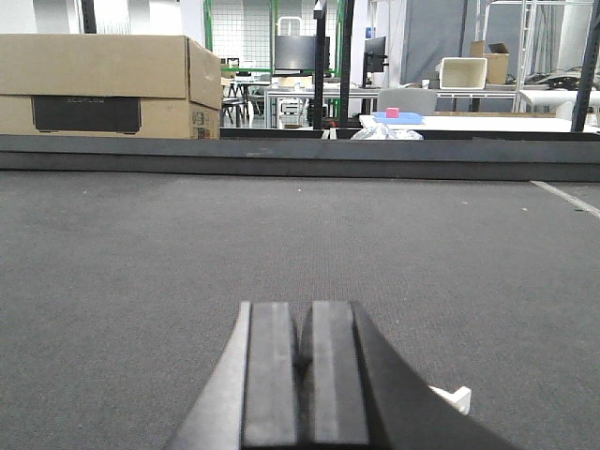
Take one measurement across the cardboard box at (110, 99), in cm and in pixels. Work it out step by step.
Physical size ≈ 21.0 cm
Opposite edges: (110, 135), (111, 35)
Size in pixels = sqrt((111 - 110)^2 + (135 - 35)^2) = 100 px
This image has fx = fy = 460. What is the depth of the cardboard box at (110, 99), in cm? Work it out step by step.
Depth = focal length * physical size / size in pixels = 460 * 21.0 / 100 = 96.6 cm
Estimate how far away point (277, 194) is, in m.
0.866
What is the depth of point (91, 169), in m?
1.038
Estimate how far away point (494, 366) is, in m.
0.373
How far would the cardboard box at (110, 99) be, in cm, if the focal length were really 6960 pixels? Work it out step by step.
Depth = focal length * physical size / size in pixels = 6960 * 21.0 / 100 = 1461.6 cm
